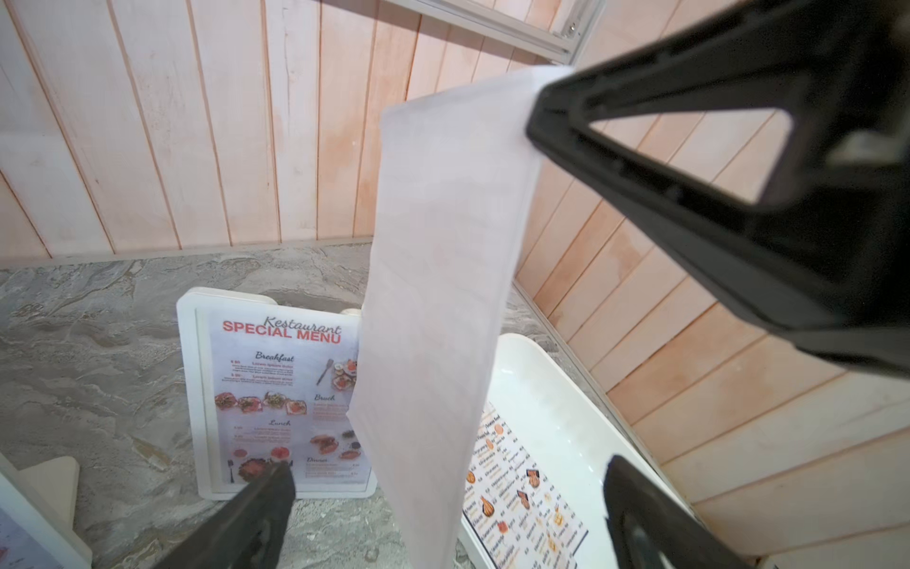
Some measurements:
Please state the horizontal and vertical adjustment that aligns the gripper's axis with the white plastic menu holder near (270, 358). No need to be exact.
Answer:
13 centimetres to the left, then 7 centimetres down.
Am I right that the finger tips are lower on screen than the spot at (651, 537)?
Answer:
No.
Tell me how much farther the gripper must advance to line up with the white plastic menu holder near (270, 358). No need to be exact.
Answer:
13 centimetres.
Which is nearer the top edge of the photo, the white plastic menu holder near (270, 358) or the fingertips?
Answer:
The white plastic menu holder near (270, 358).
